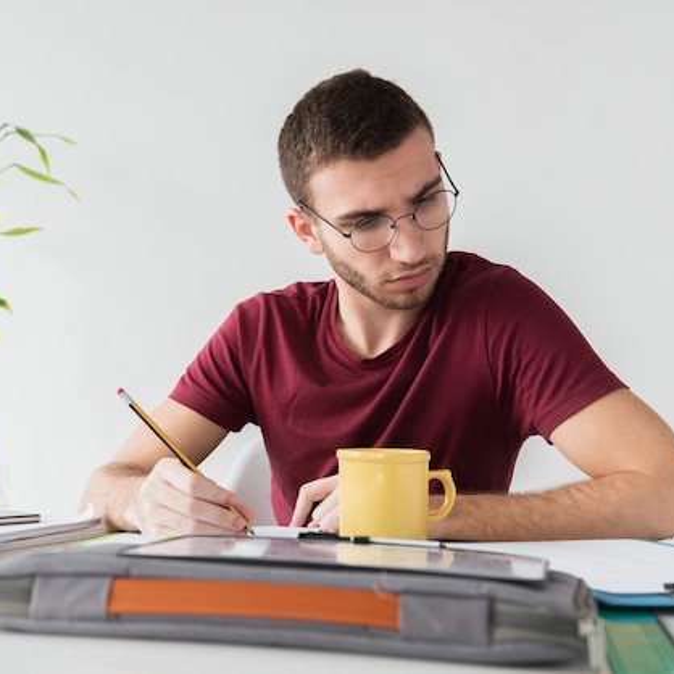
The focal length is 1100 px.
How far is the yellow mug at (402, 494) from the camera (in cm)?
114.9
